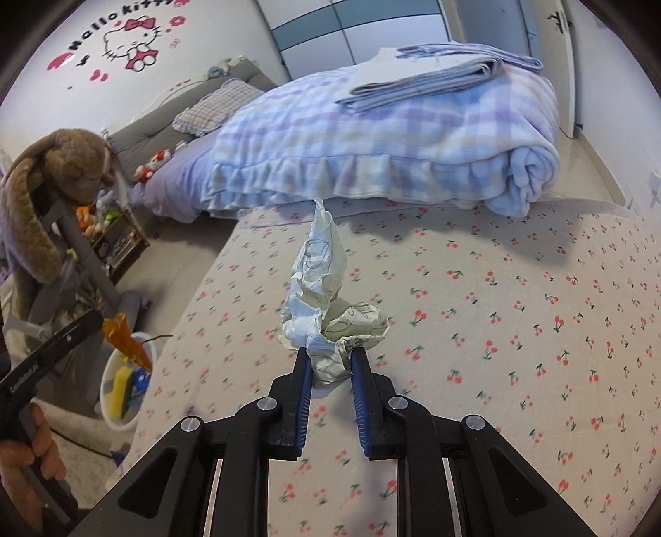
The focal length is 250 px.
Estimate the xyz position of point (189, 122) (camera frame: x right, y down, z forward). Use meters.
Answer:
(-0.940, -1.110, 1.205)

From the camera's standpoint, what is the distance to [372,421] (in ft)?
0.227

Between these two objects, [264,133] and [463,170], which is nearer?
[463,170]

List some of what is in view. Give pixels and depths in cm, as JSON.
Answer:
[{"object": "cherry-print mattress", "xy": [516, 330], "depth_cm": 19.0}]

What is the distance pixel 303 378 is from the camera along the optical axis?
0.093 metres

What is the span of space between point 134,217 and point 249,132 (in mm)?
1604

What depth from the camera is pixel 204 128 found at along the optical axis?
4.019 ft

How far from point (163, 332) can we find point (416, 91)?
1.030m

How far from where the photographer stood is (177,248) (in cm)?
118.6

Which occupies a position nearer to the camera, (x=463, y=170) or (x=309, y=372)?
(x=309, y=372)

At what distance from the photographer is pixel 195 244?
112.6 cm

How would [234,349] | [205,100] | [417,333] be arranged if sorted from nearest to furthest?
[417,333] → [234,349] → [205,100]

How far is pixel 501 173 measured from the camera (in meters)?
0.203

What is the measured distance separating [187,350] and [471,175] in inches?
15.99

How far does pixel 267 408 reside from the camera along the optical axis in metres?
0.073

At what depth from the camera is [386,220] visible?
328 millimetres

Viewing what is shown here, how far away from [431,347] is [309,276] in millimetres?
144

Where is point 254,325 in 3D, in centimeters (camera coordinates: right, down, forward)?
(-9.1, 4.0, 28.7)
